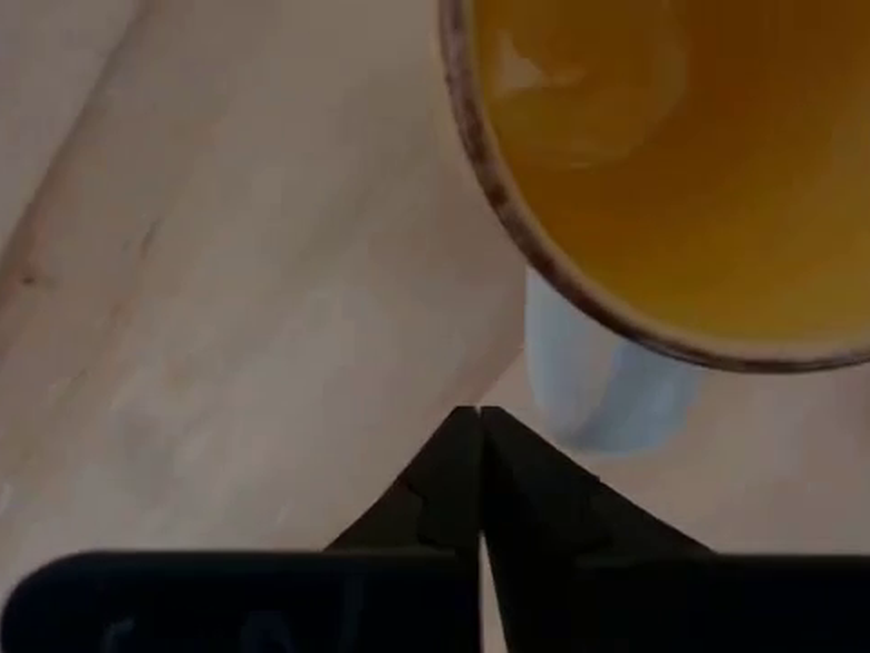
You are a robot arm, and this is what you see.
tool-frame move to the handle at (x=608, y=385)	4 centimeters right, 2 centimeters down, 7 centimeters forward.
